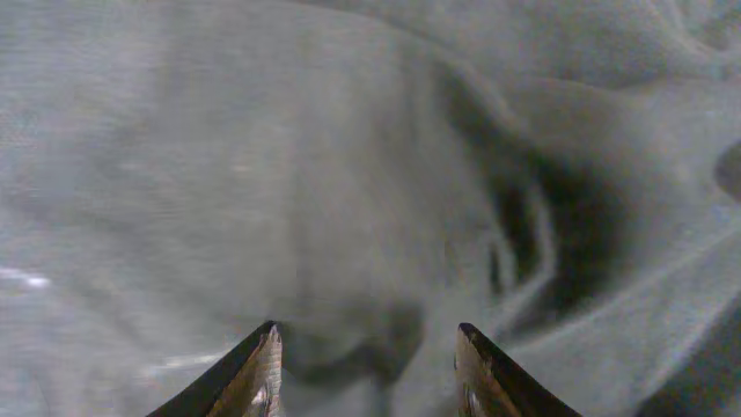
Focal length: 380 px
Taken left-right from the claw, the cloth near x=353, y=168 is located 5 mm to the left.
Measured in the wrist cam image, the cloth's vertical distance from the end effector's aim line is 28 mm up.
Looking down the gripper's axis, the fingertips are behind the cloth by 51 mm.
